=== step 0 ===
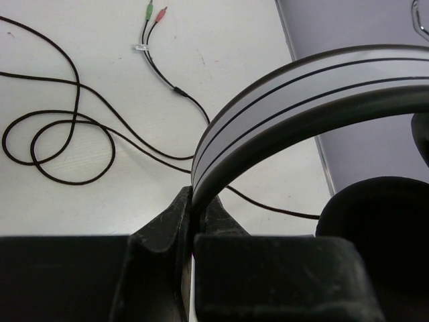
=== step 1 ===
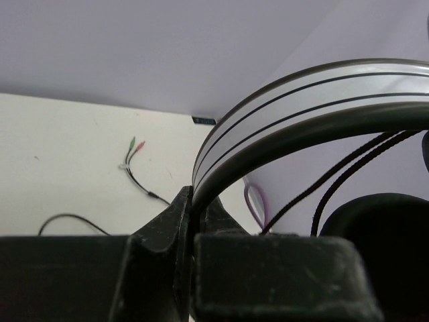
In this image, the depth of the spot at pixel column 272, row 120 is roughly 89 mm.
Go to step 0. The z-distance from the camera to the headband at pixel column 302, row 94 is 88 mm.
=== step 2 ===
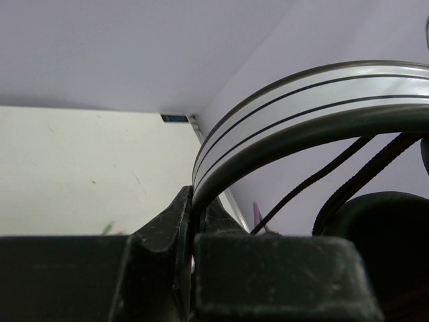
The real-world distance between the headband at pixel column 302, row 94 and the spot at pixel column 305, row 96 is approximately 2 mm.
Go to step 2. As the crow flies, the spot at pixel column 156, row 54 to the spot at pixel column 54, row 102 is 279 mm.
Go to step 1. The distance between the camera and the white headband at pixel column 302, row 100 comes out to 88 mm.
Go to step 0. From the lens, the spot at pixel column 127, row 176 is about 434 mm away.
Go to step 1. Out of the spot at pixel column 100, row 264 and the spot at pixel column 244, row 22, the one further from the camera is the spot at pixel column 244, row 22.
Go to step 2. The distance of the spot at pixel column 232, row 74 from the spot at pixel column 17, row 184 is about 663 mm.
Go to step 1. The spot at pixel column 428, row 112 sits 73 mm from the camera.
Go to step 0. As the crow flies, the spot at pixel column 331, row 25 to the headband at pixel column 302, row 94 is 698 mm.
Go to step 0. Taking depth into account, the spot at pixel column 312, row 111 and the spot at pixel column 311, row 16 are 740 mm apart.
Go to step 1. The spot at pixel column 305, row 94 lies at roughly 89 mm from the camera.
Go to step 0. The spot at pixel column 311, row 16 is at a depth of 678 mm.
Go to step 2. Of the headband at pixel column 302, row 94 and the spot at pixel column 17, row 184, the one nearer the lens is the headband at pixel column 302, row 94.
